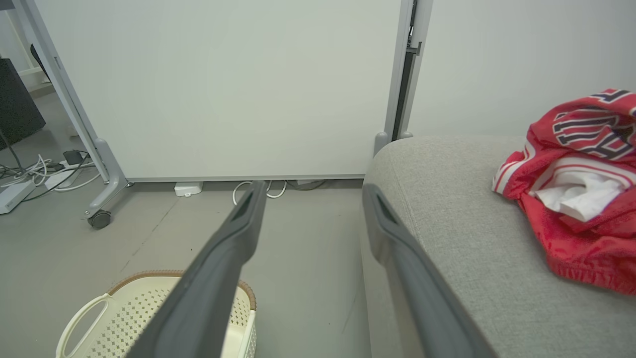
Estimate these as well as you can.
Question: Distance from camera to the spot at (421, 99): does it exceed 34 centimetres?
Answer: yep

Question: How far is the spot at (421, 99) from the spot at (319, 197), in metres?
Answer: 0.469 metres

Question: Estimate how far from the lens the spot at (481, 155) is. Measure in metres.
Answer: 0.400 metres

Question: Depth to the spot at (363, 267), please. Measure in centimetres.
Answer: 47.7 centimetres

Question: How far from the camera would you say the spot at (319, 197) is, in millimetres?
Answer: 898 millimetres

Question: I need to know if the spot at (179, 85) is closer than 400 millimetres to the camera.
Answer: nope

